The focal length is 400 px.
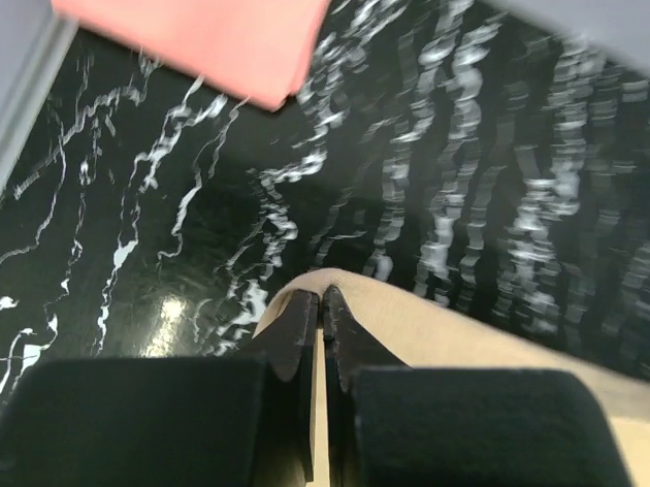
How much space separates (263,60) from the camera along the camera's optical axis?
0.38 m

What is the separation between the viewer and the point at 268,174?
15.31 inches

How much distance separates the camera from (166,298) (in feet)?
1.18

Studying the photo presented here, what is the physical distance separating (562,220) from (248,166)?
348mm

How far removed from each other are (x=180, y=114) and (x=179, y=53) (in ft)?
0.17

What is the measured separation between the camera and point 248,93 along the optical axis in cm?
37.8

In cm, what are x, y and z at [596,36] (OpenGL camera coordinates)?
(31.7, 24.1, -46.4)

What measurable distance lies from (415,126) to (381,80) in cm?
6.0

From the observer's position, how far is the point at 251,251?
1.237ft

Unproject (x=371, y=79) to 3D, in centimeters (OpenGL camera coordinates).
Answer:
(4.9, 17.1, -42.1)

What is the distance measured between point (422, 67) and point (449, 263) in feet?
0.70

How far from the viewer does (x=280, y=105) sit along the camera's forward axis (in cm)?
38.7

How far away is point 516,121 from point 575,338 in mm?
248

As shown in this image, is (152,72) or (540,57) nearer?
(152,72)

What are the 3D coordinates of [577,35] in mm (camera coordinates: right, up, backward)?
(298, 246, -470)

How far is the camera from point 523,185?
1.444ft

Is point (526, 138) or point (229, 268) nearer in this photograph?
point (229, 268)

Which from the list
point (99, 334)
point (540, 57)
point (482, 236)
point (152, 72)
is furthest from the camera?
point (540, 57)

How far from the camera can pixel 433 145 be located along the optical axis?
0.42m

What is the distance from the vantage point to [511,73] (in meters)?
0.45

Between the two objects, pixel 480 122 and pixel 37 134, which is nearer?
pixel 37 134

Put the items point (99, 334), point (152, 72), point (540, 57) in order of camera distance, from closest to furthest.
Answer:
point (99, 334), point (152, 72), point (540, 57)

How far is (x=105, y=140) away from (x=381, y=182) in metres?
0.26
